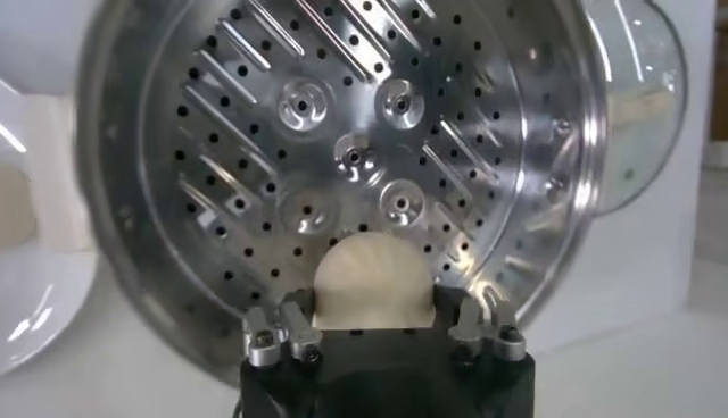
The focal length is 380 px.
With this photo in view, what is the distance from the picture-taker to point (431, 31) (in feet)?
0.905

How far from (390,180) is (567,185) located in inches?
4.92

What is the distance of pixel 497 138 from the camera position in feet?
1.004

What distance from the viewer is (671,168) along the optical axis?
0.557 metres

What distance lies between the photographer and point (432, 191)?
30.3 centimetres

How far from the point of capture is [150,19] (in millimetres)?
202

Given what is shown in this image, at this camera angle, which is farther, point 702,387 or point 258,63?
point 702,387

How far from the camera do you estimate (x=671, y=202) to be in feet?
1.879

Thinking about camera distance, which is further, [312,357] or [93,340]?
[93,340]

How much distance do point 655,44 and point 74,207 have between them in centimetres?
66.0

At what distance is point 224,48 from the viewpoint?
9.45 inches

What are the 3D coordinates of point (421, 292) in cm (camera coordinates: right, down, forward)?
(3.4, 4.7, 23.1)

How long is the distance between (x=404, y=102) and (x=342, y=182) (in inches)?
2.97

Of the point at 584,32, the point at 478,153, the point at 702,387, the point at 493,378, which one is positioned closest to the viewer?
the point at 493,378

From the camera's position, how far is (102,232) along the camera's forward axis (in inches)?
7.18

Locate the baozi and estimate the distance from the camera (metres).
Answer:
[374,284], 0.227 metres

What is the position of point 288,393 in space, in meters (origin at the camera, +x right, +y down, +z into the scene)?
(-0.027, 0.062, 0.130)

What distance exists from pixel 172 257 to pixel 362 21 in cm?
20.9
